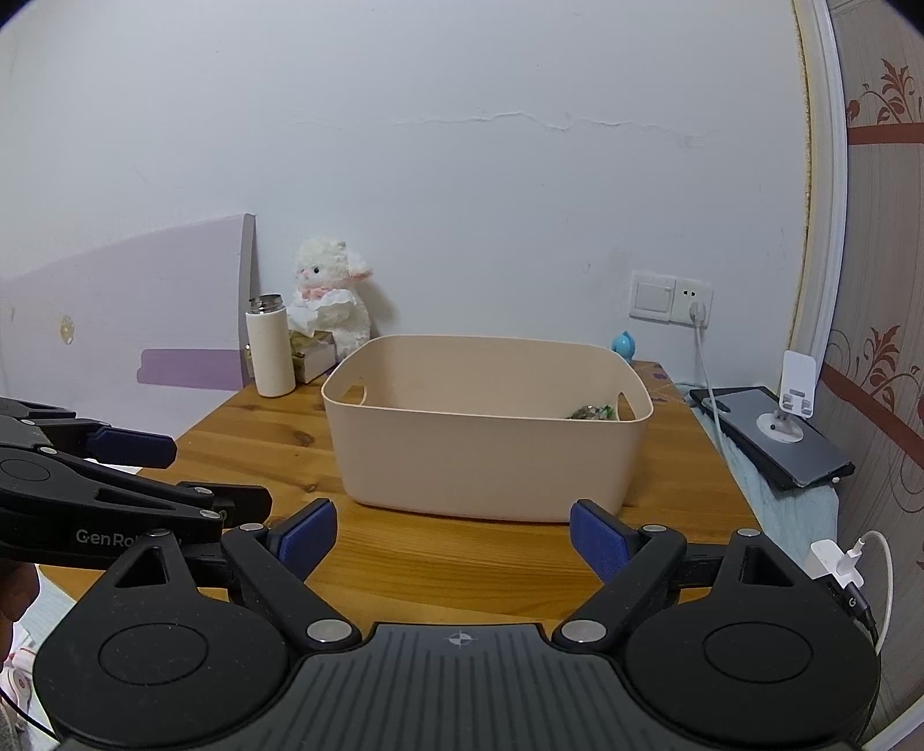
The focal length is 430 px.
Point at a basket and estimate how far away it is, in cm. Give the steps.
Position in the image: (457, 426)
Edges: (329, 419), (642, 436)
Size in the image = sqrt((642 - 329)^2 + (436 - 419)^2) = 313 px
Physical size: about 26.4 cm
Distance from the camera = focal length * physical size / size in the image = 430 * 26.4 / 313 = 36.3 cm
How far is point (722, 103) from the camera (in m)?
0.565
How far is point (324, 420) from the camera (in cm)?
57.0
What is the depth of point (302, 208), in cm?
77.6
